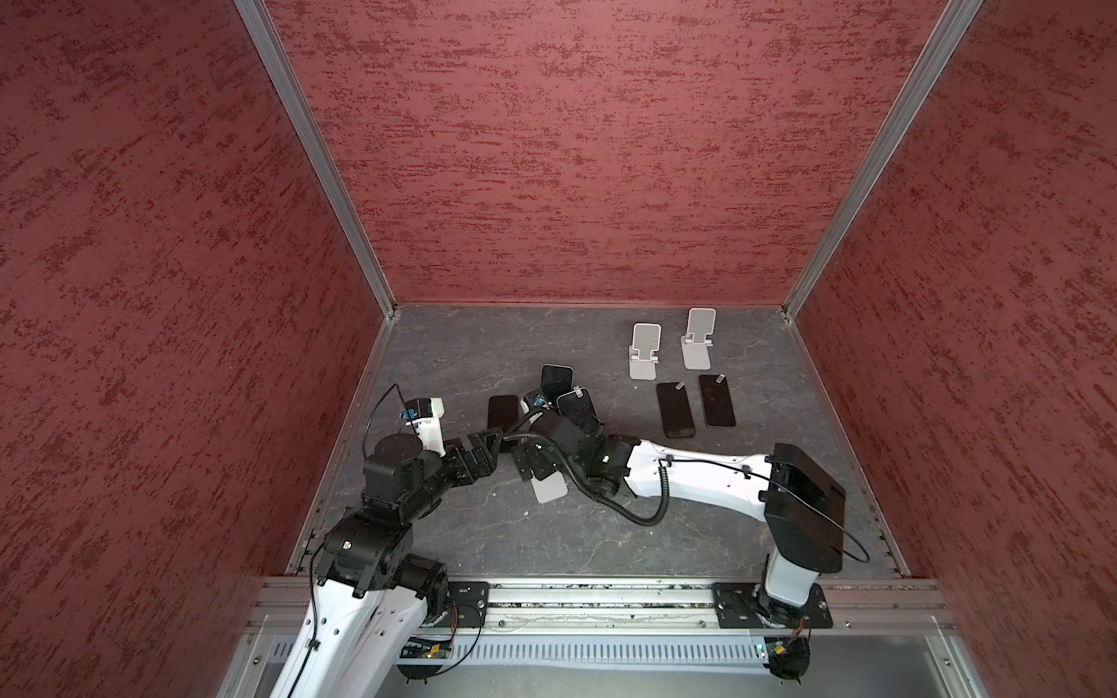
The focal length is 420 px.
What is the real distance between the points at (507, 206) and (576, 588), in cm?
83.3
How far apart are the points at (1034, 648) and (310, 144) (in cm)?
151.7
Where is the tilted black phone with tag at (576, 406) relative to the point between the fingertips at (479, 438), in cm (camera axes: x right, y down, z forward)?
16.8, -3.4, 14.2
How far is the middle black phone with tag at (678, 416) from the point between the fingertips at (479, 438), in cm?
49.6
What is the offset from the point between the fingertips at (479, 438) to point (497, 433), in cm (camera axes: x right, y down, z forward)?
3.7, -1.5, -3.4
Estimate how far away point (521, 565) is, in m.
0.804
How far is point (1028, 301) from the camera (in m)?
0.622
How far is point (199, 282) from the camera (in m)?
0.633
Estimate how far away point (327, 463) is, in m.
0.978
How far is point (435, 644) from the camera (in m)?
0.724
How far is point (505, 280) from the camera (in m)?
1.191
